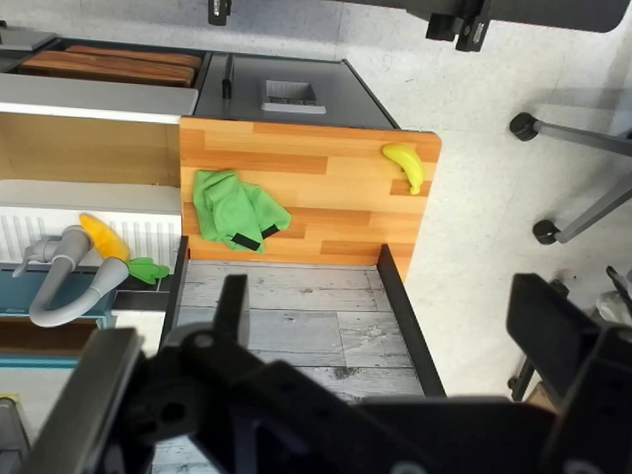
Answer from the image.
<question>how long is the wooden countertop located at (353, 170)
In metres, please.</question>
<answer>About 0.382m</answer>
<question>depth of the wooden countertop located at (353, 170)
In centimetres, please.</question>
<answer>About 73.1cm</answer>
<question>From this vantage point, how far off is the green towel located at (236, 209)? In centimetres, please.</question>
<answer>About 70.7cm</answer>
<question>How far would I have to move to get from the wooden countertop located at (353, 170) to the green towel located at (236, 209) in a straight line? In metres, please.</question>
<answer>About 0.187m</answer>
